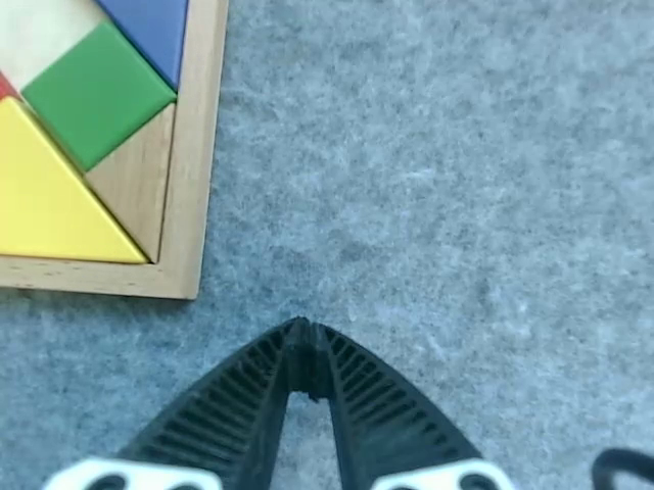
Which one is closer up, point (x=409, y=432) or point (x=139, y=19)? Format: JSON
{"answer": "point (x=409, y=432)"}
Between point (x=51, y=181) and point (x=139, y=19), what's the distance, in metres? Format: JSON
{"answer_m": 0.056}
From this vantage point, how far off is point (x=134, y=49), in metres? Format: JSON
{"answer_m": 0.140}
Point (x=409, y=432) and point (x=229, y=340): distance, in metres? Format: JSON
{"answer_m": 0.068}
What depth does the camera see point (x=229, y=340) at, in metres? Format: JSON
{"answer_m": 0.136}
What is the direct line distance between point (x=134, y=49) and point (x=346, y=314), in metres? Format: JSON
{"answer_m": 0.103}
